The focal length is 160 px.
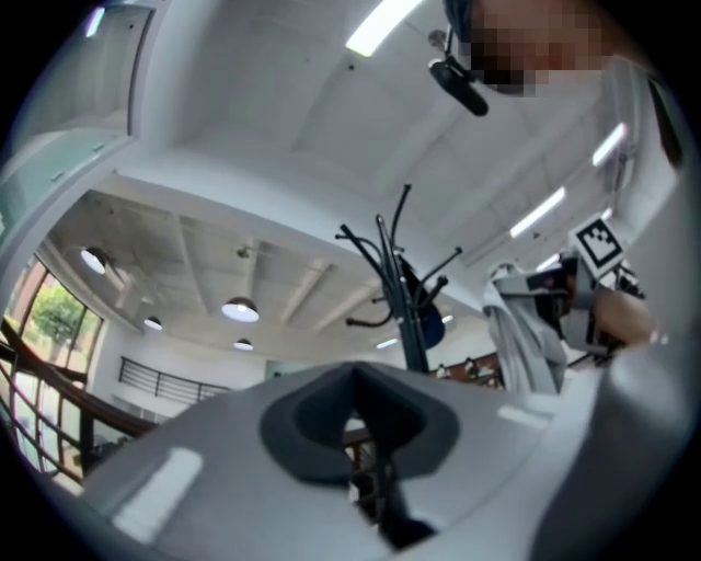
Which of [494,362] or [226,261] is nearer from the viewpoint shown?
[226,261]

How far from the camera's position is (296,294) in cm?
348.6

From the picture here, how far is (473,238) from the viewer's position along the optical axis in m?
2.405

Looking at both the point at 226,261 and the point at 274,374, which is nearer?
the point at 226,261

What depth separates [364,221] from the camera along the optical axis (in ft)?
4.735

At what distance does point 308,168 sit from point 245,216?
3.059ft

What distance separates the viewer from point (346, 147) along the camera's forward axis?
1433 millimetres

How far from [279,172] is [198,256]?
212.0cm

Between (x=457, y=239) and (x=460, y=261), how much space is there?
1.431 ft

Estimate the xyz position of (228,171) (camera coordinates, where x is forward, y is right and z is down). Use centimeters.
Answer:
(83.6, -82.1, -75.1)

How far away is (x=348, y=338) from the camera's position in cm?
526.5

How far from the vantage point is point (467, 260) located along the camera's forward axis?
267.9 cm

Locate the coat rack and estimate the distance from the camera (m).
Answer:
[400,302], 0.305 m

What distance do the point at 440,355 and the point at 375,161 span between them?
4.863 metres

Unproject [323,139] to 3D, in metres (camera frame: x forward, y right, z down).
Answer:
(1.352, -0.269, -1.451)

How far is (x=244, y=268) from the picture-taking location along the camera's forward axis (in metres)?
2.522

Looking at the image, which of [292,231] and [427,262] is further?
[427,262]

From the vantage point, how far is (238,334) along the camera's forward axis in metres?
3.342
